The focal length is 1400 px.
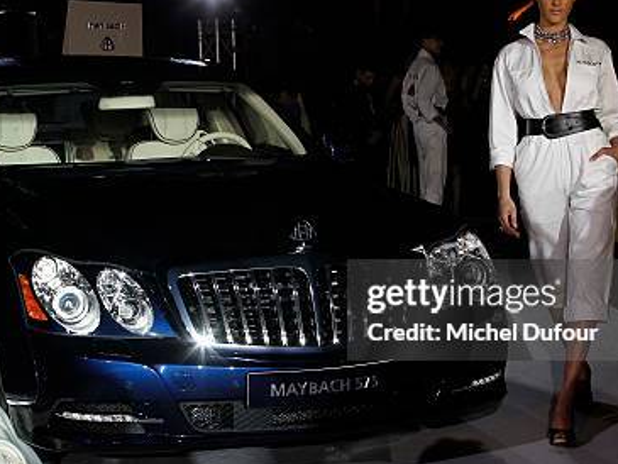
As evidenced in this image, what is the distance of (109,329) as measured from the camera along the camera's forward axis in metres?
4.62

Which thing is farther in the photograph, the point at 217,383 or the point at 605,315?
the point at 605,315

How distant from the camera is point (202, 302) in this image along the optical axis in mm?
4654

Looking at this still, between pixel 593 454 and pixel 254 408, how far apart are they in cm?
148

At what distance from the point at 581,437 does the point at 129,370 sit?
79.1 inches

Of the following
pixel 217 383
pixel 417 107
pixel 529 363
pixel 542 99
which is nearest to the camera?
pixel 217 383

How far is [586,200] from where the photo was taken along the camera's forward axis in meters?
5.47

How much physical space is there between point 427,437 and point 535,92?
1424 mm

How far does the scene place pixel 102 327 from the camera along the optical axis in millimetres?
4624

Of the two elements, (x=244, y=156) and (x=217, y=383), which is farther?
(x=244, y=156)

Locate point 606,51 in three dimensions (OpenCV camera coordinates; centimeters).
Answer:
(119, -72, 562)

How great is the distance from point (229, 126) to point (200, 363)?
227cm

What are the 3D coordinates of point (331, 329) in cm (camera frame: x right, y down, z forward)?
(7, 33, 477)

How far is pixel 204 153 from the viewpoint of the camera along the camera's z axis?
245 inches

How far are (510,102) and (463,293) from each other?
0.95 metres

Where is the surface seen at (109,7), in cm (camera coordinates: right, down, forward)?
(-197, -221, 1371)

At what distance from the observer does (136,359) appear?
456 cm

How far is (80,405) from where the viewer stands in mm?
4600

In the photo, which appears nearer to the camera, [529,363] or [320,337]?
[320,337]

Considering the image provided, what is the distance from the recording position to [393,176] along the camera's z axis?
14.9 m

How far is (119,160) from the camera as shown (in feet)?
20.5

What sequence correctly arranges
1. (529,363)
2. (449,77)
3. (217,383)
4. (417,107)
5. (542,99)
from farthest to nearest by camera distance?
(449,77) → (417,107) → (529,363) → (542,99) → (217,383)

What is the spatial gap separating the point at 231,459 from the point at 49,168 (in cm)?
148
